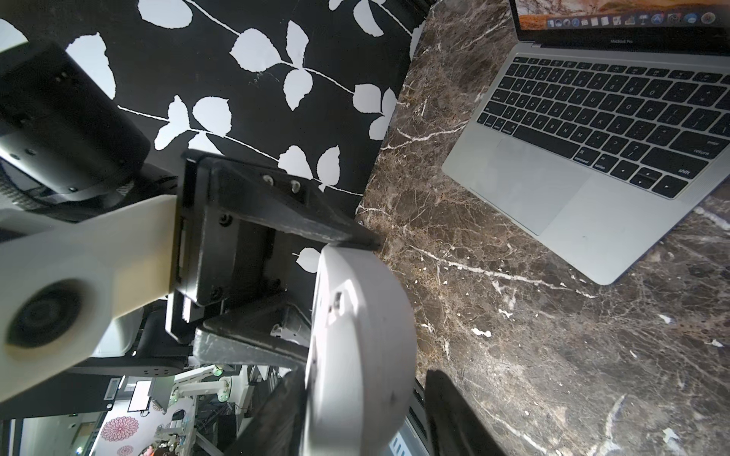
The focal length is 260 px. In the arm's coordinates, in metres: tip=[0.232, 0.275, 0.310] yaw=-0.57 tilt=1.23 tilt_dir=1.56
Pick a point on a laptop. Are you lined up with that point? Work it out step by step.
Laptop: at (591, 149)
Spot straight below the gripper: (623, 378)
Error right in the picture: about 0.051 m, after correcting for the viewing angle (in raw pixels, the point is left of the landing spot)
Error up in the picture: about 0.221 m
Picture right, in the arm's axes = (cos(yaw), sin(yaw)) = (cos(-0.57), sin(-0.57)) = (0.842, -0.540)
Picture up, in the arm's axes = (-sin(yaw), cos(yaw)) = (0.540, 0.842)
Move = error right * picture right + error up * picture up = 0.051 * (0.842, -0.540) + 0.221 * (0.540, 0.842) = (0.162, 0.159) m
New position = tip + move = (0.232, 0.275) + (0.162, 0.159) = (0.394, 0.434) m
Length of the move = sqrt(0.162^2 + 0.159^2) = 0.227 m
Lined up (within 0.02 m)? 0.227 >= 0.02, so no
